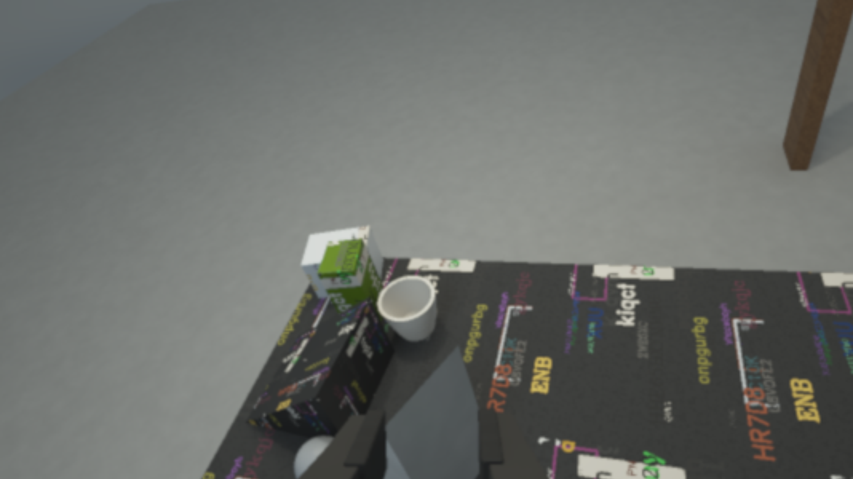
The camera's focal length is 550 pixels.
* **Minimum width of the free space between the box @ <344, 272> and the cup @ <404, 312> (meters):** 0.011 m
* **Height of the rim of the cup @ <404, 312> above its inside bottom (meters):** 0.040 m
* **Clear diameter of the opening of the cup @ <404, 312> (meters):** 0.050 m
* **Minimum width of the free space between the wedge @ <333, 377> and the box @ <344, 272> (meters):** 0.015 m
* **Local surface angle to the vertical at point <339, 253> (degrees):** 90 degrees
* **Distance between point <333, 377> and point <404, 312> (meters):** 0.137 m
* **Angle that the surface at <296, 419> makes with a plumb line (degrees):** 0 degrees
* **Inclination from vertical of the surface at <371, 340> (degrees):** 0 degrees
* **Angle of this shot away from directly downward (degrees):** 49 degrees
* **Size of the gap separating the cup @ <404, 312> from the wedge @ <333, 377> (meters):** 0.007 m
